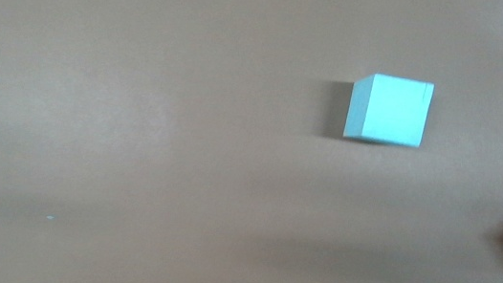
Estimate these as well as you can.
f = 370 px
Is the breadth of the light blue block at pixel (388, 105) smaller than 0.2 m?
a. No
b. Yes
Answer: b.
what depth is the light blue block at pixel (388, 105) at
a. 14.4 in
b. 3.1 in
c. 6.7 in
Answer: a.
